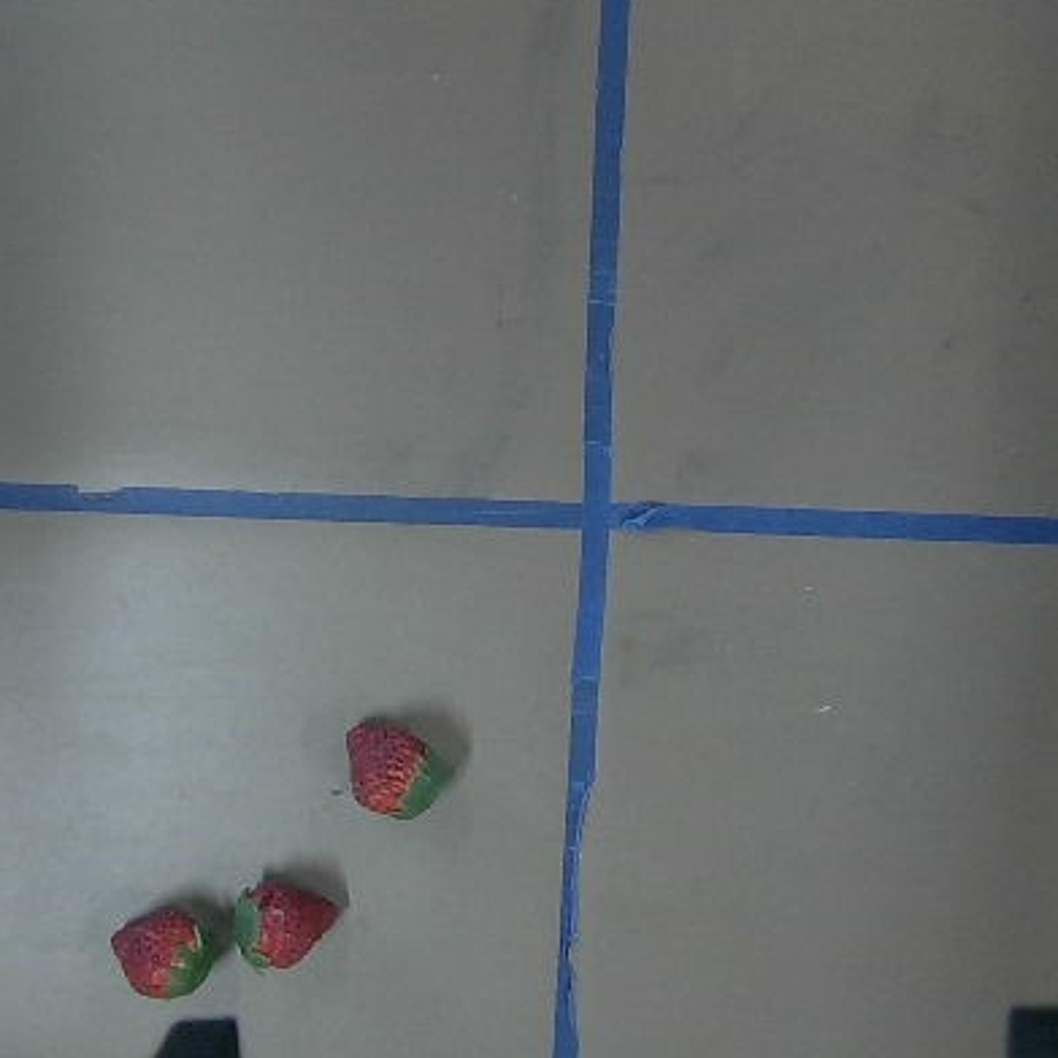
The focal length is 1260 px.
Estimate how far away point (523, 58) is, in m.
0.433
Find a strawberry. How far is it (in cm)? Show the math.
Pixel: (166, 951)
Edge pixels: (125, 974), (209, 932)
Size in the image = sqrt((209 - 125)^2 + (974 - 932)^2) = 94 px
Physical size: about 3.3 cm
Depth = focal length * physical size / size in the image = 1260 * 3.3 / 94 = 44.2 cm
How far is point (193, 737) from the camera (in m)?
0.475
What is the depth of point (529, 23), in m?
0.431
